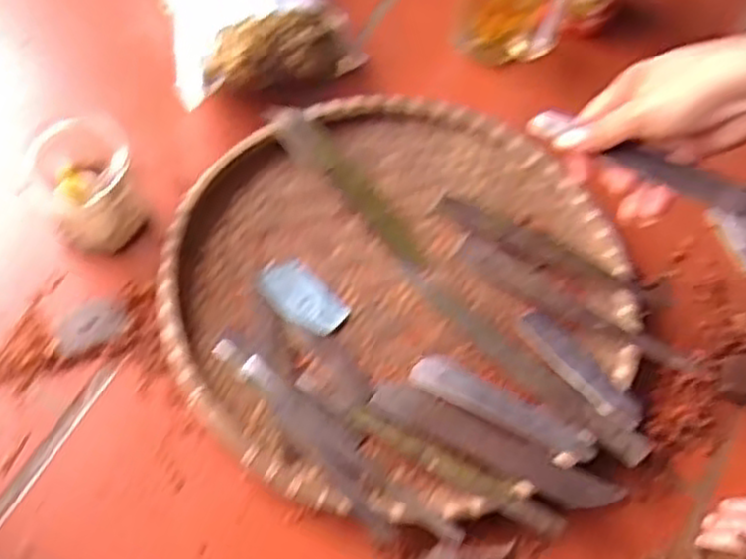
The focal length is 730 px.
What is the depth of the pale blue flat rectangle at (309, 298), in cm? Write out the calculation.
Edge pixels: (267, 265), (336, 332)
Real size ≈ 7.3 cm
Size in pixels = √((336 − 267)² + (332 − 265)²) = 96 px
Distance from the camera = focal length × real size ÷ size in pixels = 730 × 7.3 ÷ 96 = 55.5 cm
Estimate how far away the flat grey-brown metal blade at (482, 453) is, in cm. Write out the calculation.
Edge pixels: (374, 391), (606, 507)
Real size ≈ 17.5 cm
Size in pixels = √((606 − 374)² + (507 − 391)²) = 259 px
Distance from the camera = focal length × real size ÷ size in pixels = 730 × 17.5 ÷ 259 = 49.3 cm
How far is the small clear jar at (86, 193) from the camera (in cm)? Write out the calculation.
Edge pixels: (87, 115), (87, 253)
Real size ≈ 10.3 cm
Size in pixels = 253 − 115 = 138 px
Distance from the camera = focal length × real size ÷ size in pixels = 730 × 10.3 ÷ 138 = 54.5 cm
